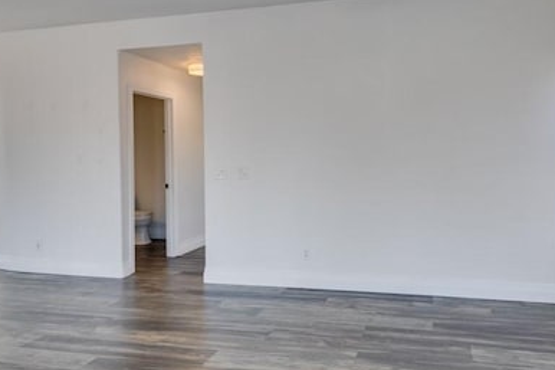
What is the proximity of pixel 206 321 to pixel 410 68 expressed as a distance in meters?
2.84

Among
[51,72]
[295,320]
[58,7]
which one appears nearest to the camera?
[295,320]

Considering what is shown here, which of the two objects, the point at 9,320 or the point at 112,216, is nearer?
the point at 9,320

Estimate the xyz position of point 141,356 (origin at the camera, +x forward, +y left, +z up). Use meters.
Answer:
(3.14, 0.88, -1.14)

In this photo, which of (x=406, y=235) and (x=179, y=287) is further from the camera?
(x=179, y=287)

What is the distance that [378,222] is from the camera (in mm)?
3985

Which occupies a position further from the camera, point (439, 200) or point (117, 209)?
point (117, 209)

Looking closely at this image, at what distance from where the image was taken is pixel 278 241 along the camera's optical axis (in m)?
4.41

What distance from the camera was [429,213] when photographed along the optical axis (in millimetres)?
3788

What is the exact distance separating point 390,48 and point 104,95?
128 inches

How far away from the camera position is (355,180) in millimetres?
4045

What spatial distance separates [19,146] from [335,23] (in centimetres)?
409

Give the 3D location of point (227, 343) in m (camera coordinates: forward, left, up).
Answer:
(3.22, 0.32, -1.12)

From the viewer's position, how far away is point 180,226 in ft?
20.0

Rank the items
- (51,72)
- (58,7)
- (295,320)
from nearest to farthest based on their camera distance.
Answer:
1. (295,320)
2. (58,7)
3. (51,72)

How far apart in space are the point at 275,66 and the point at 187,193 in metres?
2.63

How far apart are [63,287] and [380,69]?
13.0ft

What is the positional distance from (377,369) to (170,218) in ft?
13.1

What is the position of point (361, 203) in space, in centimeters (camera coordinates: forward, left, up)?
(404, -83, -18)

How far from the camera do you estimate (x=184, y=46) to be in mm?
4821

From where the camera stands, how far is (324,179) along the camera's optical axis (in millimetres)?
4169

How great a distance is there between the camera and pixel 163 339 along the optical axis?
3.40 m

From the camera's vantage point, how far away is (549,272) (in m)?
3.44
